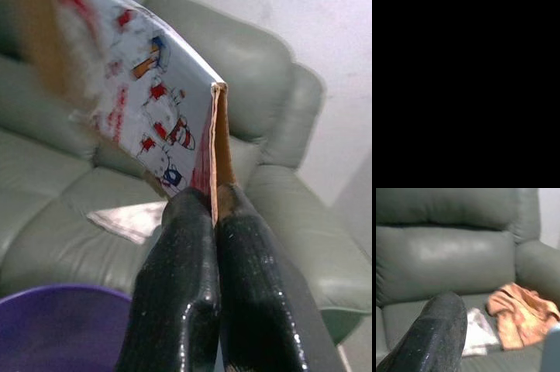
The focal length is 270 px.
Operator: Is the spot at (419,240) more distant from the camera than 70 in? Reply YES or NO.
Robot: NO
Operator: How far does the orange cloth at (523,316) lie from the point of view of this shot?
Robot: roughly 33.3 in
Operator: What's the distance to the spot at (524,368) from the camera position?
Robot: roughly 25.6 in
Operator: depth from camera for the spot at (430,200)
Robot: roughly 36.4 in
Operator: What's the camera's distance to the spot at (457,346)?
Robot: roughly 3.5 in
